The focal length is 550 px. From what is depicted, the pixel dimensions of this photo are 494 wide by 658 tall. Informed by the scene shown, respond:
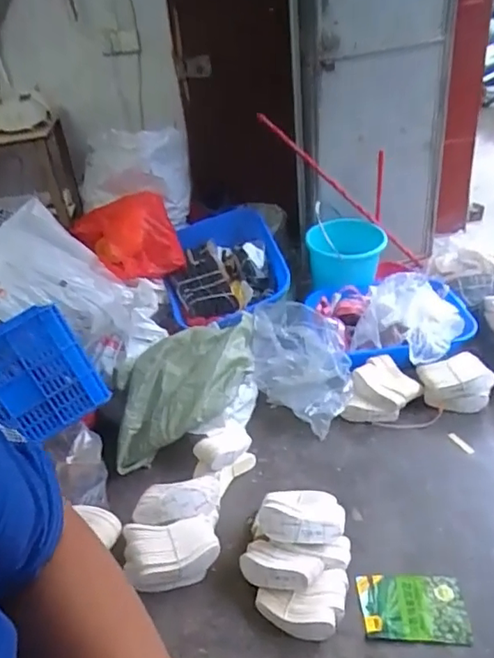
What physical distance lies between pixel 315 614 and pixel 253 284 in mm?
1523

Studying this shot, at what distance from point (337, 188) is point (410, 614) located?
184.6 cm

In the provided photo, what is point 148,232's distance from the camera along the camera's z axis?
2.424m

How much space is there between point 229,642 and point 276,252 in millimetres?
1686

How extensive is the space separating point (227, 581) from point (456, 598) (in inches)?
23.43

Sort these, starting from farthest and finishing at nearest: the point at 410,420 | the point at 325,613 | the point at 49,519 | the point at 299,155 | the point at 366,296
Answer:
the point at 299,155, the point at 366,296, the point at 410,420, the point at 325,613, the point at 49,519

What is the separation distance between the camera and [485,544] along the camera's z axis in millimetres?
1587

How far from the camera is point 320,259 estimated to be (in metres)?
2.665

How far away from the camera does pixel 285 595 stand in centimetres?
138.8

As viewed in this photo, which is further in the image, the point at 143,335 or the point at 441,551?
the point at 143,335

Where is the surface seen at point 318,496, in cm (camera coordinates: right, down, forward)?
(21.2, 49.7, 162.1)

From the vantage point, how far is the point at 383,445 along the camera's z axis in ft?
6.371

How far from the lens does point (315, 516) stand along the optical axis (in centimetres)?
150.2

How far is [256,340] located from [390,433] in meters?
0.626

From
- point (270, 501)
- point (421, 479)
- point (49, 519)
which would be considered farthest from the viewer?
point (421, 479)

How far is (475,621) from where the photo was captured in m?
1.383

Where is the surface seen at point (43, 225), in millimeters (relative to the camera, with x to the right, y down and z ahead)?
(-817, -414, 2202)

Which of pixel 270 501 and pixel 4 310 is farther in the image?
pixel 4 310

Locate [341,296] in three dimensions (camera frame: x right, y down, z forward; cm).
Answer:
(42.5, -14.7, 247.9)

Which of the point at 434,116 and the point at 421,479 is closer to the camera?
the point at 421,479

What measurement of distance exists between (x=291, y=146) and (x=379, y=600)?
203.5cm

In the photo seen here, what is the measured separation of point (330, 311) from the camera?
247.3 cm

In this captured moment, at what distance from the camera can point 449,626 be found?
53.21 inches
